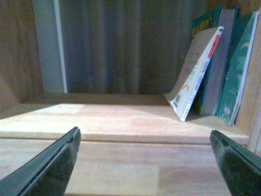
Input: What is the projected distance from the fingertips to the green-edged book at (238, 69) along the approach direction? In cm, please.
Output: 23.6
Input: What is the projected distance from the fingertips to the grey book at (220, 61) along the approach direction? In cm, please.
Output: 28.5
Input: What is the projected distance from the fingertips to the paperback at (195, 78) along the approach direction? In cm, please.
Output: 25.4
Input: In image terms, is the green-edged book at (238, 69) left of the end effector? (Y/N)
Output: N
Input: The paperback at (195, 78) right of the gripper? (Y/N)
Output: Y
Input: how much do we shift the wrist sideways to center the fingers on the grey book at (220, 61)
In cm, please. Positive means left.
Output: -19.7
